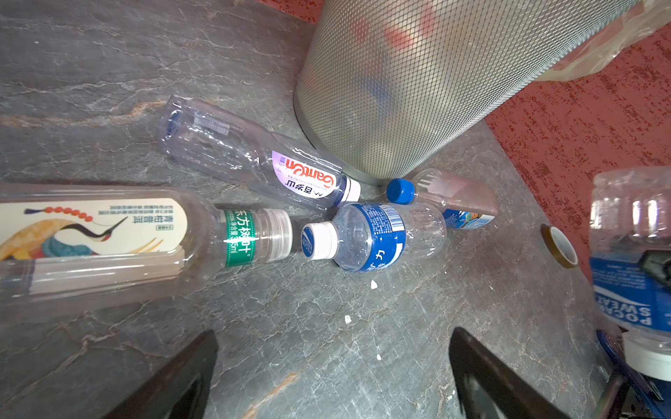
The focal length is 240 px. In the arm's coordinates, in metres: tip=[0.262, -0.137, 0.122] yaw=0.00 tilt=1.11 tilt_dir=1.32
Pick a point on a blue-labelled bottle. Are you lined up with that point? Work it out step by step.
Blue-labelled bottle: at (374, 234)
Going straight down, the gripper lands at: (262, 359)
Gap right in the image ≈ 0.068 m
Gap up in the image ≈ 0.085 m
Image right, in the arm's axes = (cos(yaw), sin(yaw)) = (cos(0.00), sin(0.00)) = (1.000, 0.000)
Image up, in the arm's axes = (-sin(yaw), cos(yaw)) = (0.000, 1.000)
Move = gap right × image right + gap up × image up = 0.068 × (1.000, 0.000) + 0.085 × (0.000, 1.000) = (0.068, 0.085) m
Target = tip + move = (0.262, -0.137) + (0.068, 0.085) = (0.330, -0.052) m
Distance to move = √(0.068² + 0.085²) = 0.109 m
Lined up (within 0.02 m)? 0.109 ≥ 0.02, so no
